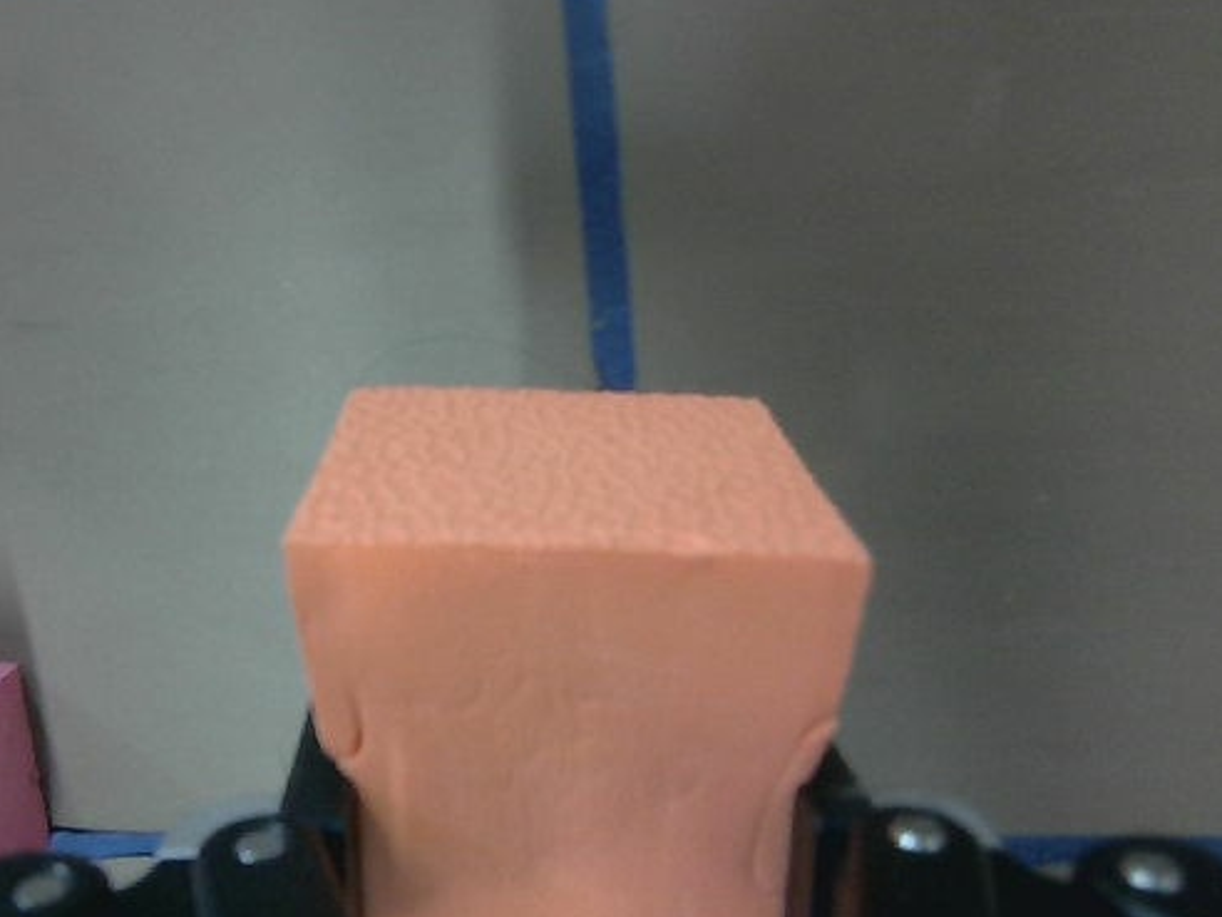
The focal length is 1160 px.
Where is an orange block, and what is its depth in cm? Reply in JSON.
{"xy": [579, 605], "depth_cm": 12.1}
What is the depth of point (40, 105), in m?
0.277
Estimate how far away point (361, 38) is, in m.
0.262
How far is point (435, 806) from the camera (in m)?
0.131
